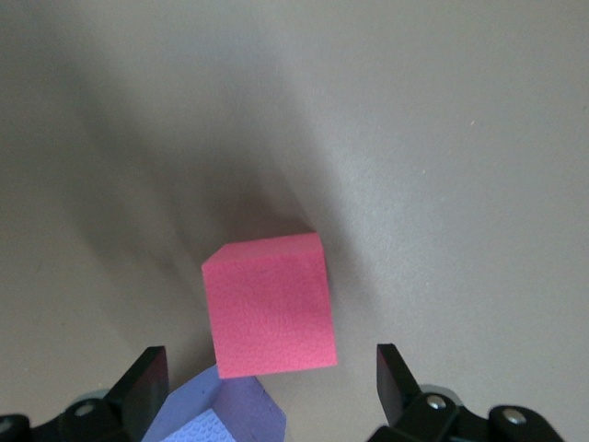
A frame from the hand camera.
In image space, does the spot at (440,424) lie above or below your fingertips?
below
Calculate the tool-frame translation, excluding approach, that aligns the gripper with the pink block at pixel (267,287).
left by 0.1in, up by 1.1in
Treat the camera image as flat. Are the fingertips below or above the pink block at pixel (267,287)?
below
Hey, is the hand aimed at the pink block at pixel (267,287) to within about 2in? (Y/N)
Y
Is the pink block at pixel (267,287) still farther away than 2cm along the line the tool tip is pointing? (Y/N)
N
